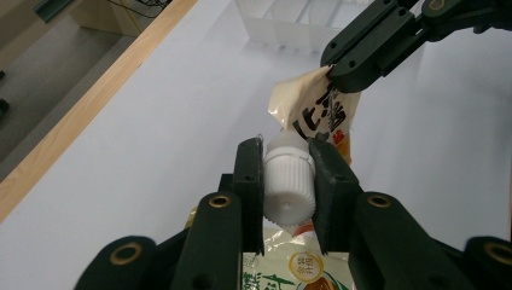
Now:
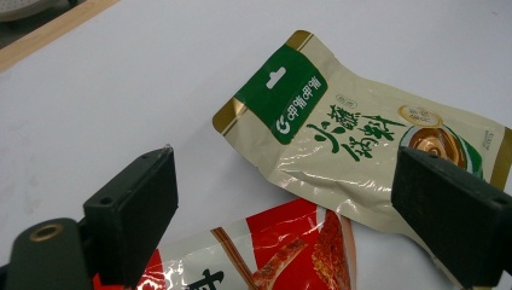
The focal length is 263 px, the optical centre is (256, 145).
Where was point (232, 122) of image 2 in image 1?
out of view
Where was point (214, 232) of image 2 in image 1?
out of view
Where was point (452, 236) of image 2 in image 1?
on the gripper
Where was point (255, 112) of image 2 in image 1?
out of view
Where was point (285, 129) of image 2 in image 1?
out of view
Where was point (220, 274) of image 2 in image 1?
out of view
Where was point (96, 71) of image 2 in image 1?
[28, 275]
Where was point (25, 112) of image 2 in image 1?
out of view
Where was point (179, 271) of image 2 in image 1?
out of view
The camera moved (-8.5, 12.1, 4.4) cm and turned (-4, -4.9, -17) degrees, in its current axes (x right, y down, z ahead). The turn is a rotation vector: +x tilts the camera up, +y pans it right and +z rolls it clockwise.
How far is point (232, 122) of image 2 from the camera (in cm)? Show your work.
In image 1: out of view, so can't triangulate
Depth ~ 16.1 cm
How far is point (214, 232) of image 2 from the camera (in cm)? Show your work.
In image 1: out of view, so can't triangulate
Depth ~ 16.2 cm
